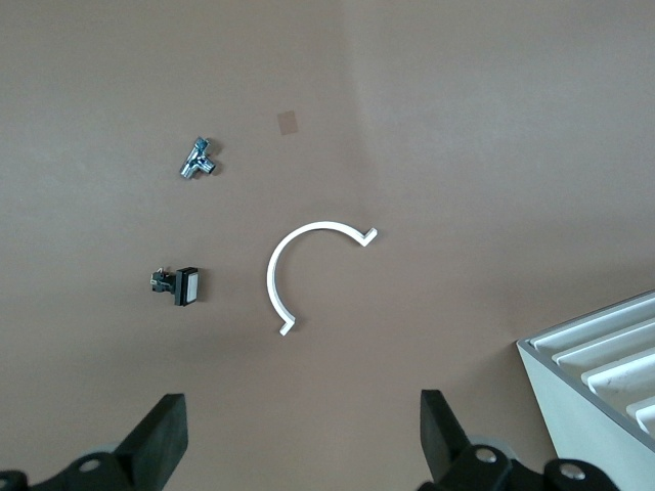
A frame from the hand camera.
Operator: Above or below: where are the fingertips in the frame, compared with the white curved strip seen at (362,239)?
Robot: Below.
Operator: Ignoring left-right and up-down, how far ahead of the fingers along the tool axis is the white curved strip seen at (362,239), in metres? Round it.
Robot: 0.39 metres.
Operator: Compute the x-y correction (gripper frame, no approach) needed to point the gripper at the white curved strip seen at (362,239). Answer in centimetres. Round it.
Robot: 5 centimetres to the right / 4 centimetres up.
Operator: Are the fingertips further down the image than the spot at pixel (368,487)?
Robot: No.
